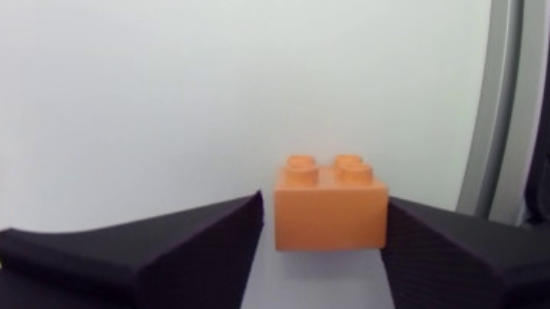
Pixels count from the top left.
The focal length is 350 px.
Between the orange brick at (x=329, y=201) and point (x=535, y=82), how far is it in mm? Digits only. 71
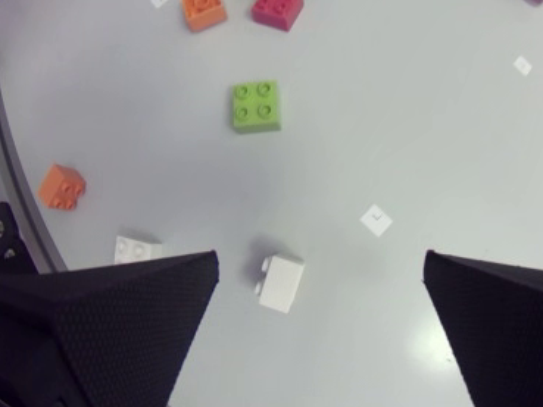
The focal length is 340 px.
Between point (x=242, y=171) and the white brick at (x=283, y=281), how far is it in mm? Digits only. 86
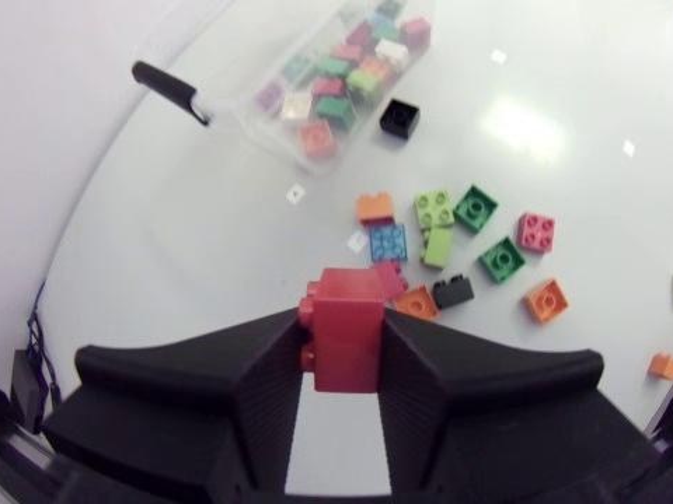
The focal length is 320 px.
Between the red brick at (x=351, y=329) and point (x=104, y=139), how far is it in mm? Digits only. 589
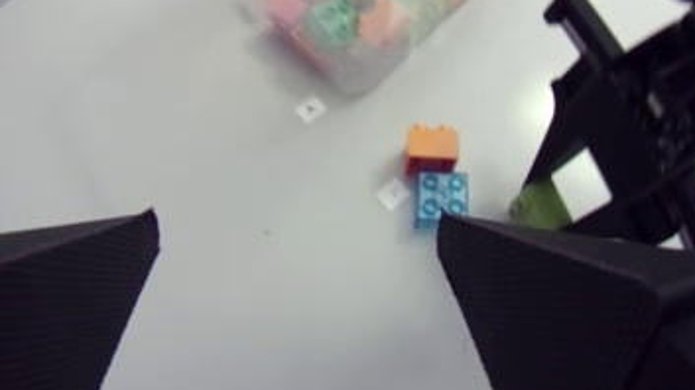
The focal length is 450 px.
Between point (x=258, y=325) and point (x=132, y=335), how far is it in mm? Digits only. 87
